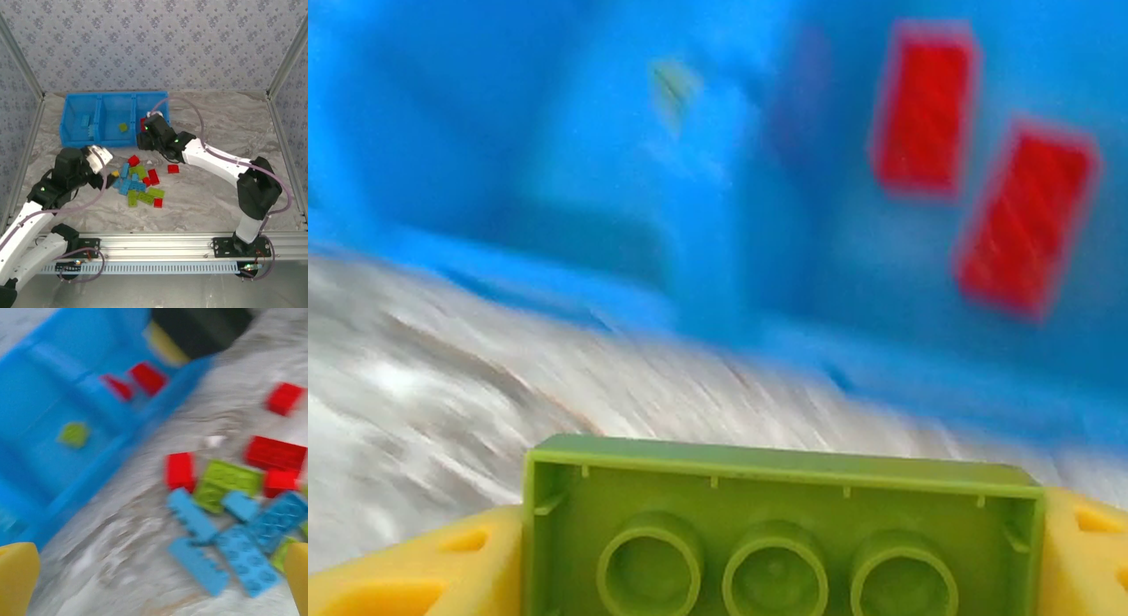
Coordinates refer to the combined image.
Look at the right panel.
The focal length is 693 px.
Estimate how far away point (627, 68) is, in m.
0.340
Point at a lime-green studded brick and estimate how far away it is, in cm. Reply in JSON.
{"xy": [777, 576], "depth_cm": 8.0}
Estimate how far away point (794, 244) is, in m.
0.248
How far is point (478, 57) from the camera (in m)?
0.293
